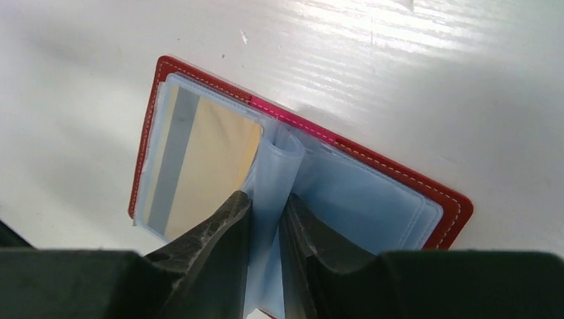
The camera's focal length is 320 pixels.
(1) In terms of depth, which comes first from the camera: pixel <444, 131> or pixel <87, 158>?
Solution: Pixel <444, 131>.
(2) Depth estimate for pixel <313, 58>, please. Answer in cm. Spell it out.
Solution: Fourteen centimetres.
(3) Identify whichever of pixel <169, 194> and pixel <392, 68> lies farther from the camera.
Solution: Pixel <169, 194>.
